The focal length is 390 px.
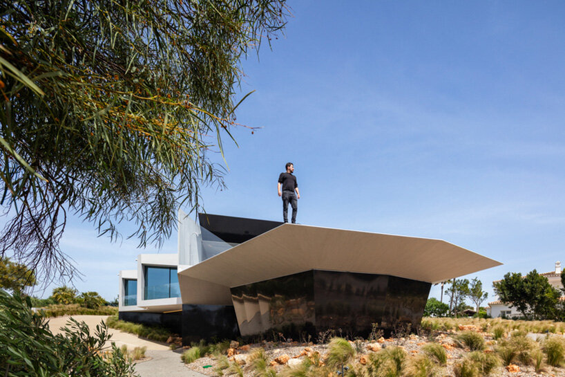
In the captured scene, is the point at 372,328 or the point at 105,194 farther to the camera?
the point at 372,328

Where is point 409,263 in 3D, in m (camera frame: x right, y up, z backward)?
(3.61, -2.11, -11.02)

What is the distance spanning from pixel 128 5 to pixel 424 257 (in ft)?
32.3

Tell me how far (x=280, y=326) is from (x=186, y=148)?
924 cm

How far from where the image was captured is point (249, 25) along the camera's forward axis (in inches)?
195

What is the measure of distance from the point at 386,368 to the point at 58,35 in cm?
749

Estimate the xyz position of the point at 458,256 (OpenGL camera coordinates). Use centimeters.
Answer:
(511, -197, -1133)

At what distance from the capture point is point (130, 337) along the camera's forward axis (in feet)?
77.3

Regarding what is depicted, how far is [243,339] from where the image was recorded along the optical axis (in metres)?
14.0

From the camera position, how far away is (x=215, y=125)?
3209 millimetres

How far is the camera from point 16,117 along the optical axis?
3.58 metres

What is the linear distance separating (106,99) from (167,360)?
13.4 metres

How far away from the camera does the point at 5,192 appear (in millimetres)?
2586

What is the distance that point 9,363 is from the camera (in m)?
2.95

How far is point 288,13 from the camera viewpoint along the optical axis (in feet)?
15.4

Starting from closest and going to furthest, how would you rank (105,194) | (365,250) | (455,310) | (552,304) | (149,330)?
(105,194) < (365,250) < (149,330) < (552,304) < (455,310)

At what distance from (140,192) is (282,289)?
710 cm

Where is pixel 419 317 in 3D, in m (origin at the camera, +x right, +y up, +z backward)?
(4.46, -4.18, -12.66)

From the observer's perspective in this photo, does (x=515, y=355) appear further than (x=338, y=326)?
No

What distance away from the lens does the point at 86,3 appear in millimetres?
3650

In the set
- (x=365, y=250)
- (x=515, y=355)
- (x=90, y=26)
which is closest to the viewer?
(x=90, y=26)

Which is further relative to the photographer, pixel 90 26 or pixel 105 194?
pixel 105 194

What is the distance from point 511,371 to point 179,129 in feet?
26.3
